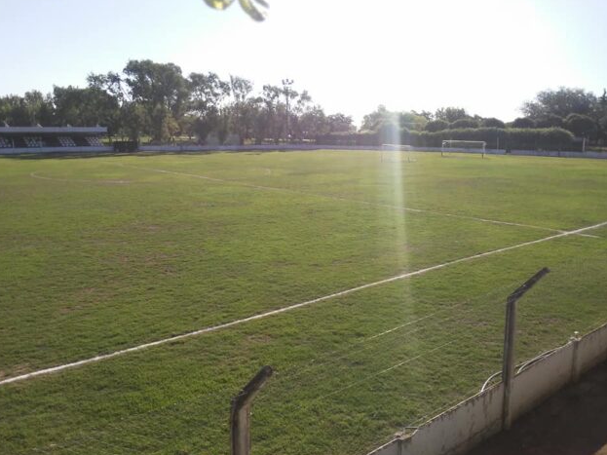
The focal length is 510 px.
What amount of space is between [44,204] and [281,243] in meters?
11.7

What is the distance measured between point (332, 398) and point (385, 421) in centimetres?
60

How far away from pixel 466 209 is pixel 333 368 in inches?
494

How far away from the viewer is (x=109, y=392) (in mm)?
5003

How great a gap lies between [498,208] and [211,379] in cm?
1443

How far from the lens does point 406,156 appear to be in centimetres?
5467

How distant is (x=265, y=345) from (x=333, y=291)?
2.35 metres

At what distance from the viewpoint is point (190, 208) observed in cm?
1773

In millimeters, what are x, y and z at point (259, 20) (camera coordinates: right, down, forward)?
(-155, -730, 1785)

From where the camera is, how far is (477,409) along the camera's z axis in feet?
13.9

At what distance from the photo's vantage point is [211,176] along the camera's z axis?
30522 mm

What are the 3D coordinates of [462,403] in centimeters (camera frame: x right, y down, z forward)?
(128, 142, 410)

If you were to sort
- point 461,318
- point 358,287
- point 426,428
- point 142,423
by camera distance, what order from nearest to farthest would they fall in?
point 426,428
point 142,423
point 461,318
point 358,287

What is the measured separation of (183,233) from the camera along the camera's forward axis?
13.2 metres

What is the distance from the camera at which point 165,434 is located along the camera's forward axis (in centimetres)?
427

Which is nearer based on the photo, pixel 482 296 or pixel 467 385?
pixel 467 385

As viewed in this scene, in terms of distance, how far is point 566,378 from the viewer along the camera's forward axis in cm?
527

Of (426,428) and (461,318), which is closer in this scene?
(426,428)

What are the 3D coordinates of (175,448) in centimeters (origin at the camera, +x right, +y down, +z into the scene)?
(-102, 178, 407)

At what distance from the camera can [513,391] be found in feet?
15.0

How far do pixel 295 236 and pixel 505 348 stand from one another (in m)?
8.57

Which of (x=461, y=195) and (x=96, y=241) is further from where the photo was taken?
(x=461, y=195)

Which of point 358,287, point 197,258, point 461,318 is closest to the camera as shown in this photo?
point 461,318
